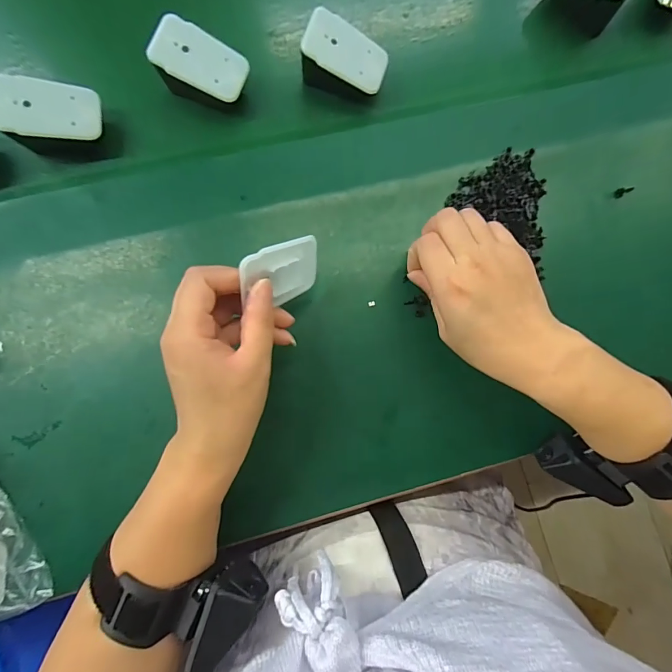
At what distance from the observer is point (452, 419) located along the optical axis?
313 mm

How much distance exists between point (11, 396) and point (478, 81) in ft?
1.50

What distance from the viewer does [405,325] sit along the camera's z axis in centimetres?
32.0

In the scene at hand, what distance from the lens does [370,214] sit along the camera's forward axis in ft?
1.07

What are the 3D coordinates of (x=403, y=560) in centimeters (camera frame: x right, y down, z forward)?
(5.0, 16.8, 29.4)

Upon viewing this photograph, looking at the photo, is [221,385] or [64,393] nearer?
[221,385]

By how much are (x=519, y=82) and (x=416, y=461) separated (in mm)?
341

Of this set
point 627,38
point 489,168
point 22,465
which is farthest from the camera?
point 627,38

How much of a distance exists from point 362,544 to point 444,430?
10.9 cm

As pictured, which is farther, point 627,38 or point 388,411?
point 627,38

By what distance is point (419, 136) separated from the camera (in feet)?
1.12

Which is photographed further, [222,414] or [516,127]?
[516,127]

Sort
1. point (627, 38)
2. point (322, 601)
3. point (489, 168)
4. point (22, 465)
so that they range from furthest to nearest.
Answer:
1. point (627, 38)
2. point (489, 168)
3. point (22, 465)
4. point (322, 601)

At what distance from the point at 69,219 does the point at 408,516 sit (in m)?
0.35

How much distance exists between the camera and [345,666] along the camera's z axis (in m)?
0.19

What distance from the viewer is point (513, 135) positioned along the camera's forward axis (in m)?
0.34

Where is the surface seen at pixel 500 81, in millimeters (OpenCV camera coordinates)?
(146, -226, 349)

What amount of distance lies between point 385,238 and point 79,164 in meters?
0.25

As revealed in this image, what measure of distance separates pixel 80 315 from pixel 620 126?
18.79 inches

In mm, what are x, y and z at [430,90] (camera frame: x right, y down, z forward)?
(84, -217, 347)

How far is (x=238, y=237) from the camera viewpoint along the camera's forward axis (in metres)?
0.31

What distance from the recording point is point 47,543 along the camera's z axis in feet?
0.91

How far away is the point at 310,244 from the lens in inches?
10.80
